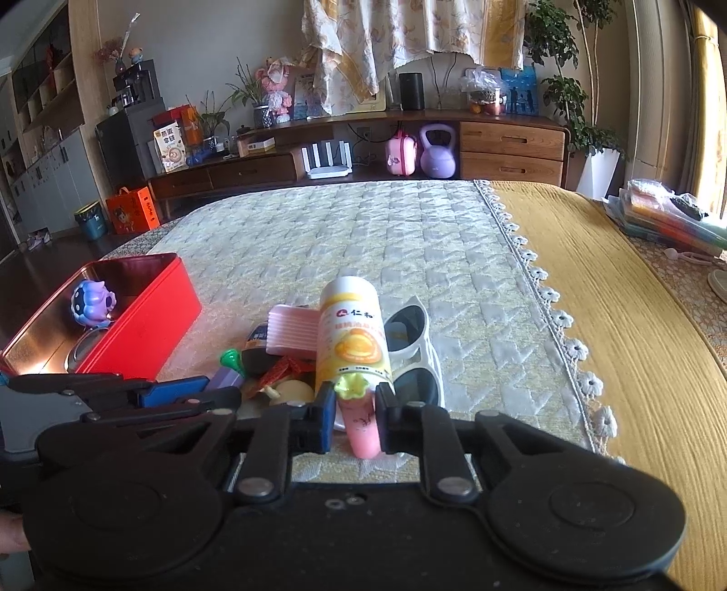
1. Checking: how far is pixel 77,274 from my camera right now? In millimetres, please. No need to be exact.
306 mm
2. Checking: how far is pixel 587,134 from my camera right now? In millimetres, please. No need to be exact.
1115 mm
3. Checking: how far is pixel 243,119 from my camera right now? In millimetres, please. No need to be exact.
1814 mm
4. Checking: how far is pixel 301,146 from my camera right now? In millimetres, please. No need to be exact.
1651 mm
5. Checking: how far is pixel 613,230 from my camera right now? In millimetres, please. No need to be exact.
357 mm
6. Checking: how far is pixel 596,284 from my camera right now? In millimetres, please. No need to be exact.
276 mm
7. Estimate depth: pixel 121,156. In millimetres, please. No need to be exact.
1809 mm
